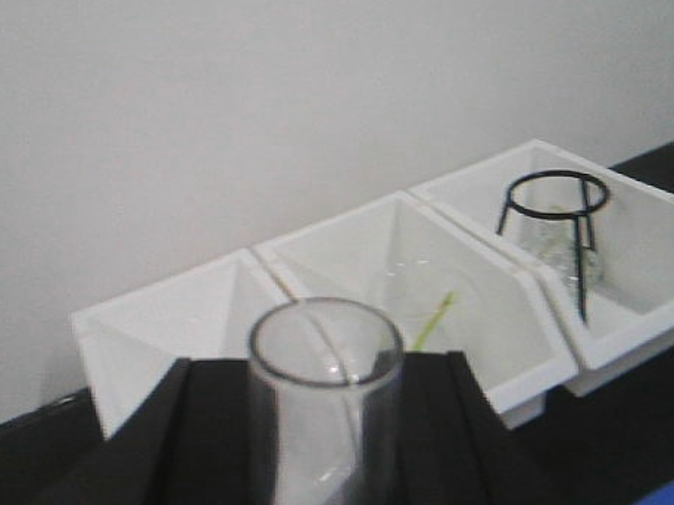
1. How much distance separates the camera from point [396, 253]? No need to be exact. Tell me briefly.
I'd estimate 0.68 metres.
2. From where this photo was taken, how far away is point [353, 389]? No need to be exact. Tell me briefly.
Close to 0.09 metres.
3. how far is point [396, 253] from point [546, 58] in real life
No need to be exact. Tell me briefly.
Roughly 0.29 metres.
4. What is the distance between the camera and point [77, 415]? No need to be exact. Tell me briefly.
The camera is 0.66 metres from point [77, 415].
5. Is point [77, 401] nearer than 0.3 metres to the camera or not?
No
